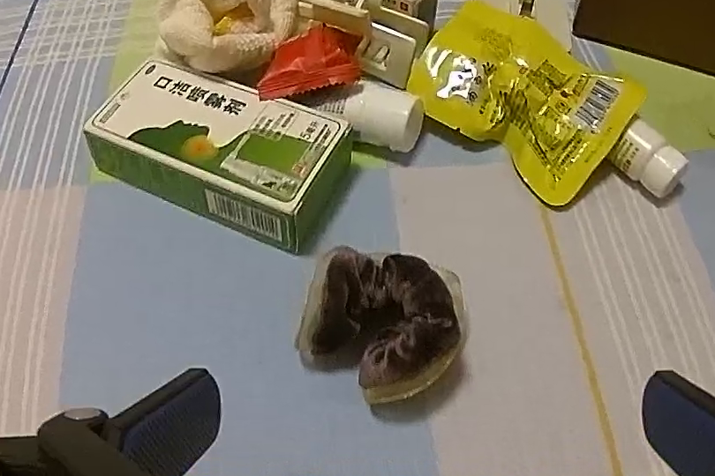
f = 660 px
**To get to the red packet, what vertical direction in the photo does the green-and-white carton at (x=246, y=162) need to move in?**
up

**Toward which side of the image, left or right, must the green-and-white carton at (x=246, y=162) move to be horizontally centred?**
right

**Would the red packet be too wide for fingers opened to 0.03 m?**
yes

